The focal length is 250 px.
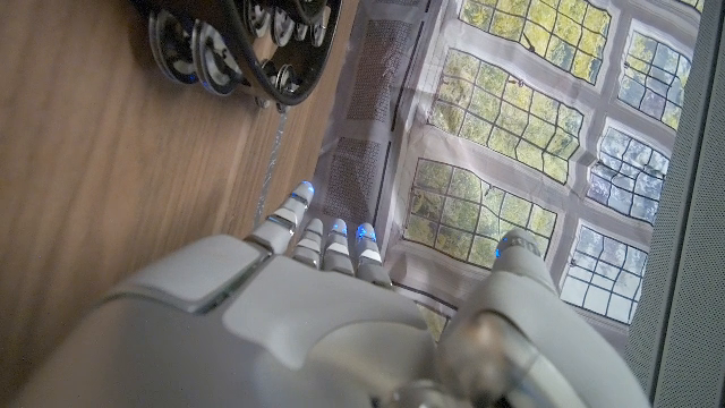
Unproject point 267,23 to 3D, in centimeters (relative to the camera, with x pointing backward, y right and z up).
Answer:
(-18.6, -7.3, 13.0)

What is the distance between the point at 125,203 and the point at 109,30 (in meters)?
0.070

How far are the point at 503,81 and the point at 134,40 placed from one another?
1.996ft

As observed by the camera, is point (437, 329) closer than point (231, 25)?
No

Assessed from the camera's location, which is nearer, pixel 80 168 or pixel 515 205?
pixel 80 168

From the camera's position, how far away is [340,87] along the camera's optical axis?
0.573 meters

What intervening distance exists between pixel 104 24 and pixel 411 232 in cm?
50.6

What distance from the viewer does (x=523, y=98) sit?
21.43 inches

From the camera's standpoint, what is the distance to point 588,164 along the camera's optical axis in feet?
1.899

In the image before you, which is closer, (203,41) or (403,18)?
(203,41)

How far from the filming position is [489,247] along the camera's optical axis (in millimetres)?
496

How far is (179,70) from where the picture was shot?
0.408ft

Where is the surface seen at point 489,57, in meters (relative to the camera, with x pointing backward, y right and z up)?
(-0.531, 0.260, 0.304)

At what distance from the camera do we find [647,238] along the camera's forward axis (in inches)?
23.55

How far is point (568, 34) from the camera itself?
1.846ft

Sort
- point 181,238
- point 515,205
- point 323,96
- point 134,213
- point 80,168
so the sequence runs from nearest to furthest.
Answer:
1. point 80,168
2. point 134,213
3. point 181,238
4. point 323,96
5. point 515,205

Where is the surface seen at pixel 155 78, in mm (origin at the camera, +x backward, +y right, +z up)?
(-124, -104, 61)

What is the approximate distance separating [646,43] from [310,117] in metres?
0.806

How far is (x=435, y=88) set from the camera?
520 mm

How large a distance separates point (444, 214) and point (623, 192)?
0.472 m

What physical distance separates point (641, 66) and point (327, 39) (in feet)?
2.568

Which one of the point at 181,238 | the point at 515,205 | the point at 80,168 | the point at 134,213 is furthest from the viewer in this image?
the point at 515,205

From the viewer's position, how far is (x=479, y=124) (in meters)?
0.526
